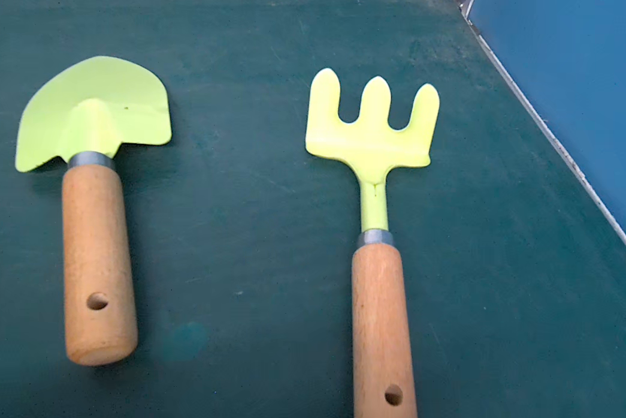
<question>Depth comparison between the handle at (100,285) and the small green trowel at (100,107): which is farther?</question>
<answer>The small green trowel</answer>
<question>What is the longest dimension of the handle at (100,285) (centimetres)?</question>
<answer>8.6 centimetres</answer>
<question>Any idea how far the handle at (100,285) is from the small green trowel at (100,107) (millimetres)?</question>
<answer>111 millimetres</answer>
